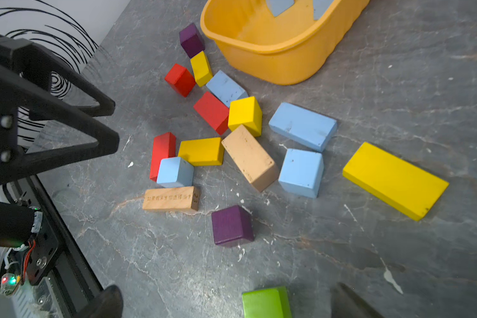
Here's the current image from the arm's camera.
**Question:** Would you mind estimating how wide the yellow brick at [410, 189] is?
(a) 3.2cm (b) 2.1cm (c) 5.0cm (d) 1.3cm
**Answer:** (a) 3.2cm

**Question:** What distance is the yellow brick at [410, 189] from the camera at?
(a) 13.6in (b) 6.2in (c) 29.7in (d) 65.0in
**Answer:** (b) 6.2in

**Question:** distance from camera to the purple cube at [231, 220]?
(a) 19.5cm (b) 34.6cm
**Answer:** (a) 19.5cm

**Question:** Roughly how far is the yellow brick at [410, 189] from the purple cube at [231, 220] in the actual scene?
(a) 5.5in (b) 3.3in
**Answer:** (a) 5.5in

